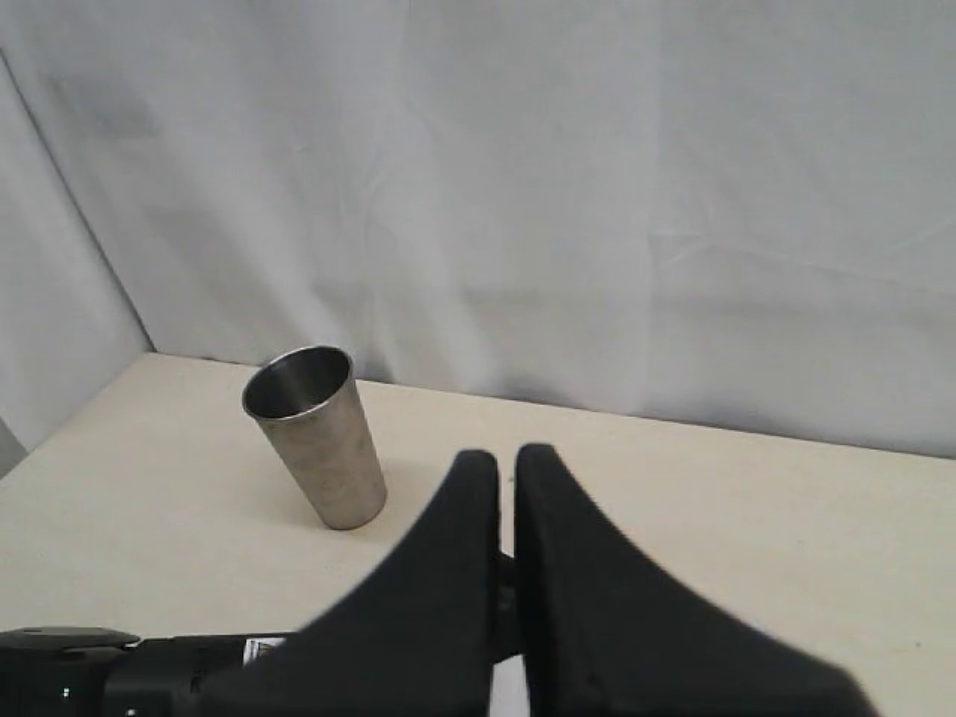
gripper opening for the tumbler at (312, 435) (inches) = 3.1
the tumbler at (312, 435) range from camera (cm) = 57.3
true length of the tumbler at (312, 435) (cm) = 16.1
